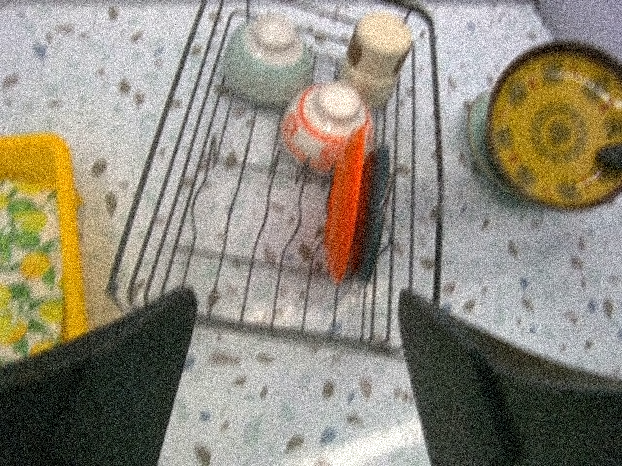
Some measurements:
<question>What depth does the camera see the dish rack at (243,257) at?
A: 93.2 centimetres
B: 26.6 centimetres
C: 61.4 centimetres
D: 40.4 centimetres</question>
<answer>D</answer>
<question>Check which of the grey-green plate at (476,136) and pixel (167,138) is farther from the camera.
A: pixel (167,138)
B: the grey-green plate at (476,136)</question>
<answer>B</answer>
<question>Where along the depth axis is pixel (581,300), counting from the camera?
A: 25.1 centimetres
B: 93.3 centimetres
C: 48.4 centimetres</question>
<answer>C</answer>
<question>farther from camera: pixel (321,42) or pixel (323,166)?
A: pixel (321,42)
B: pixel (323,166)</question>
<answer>A</answer>
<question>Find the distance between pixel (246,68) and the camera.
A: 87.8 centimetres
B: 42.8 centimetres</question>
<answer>B</answer>
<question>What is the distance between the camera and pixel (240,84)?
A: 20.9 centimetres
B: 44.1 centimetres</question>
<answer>B</answer>
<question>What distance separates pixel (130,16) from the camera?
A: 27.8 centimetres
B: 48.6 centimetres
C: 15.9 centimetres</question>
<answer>B</answer>
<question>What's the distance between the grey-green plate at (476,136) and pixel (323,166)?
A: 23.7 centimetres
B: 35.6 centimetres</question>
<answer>A</answer>
